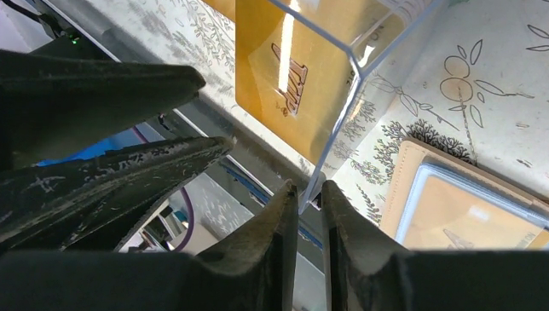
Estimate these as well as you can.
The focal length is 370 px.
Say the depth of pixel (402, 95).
154 millimeters.
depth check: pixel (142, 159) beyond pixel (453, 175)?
No.
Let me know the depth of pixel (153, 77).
118 millimeters.
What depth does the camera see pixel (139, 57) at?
344 millimeters.
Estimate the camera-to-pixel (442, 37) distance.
122 millimeters.
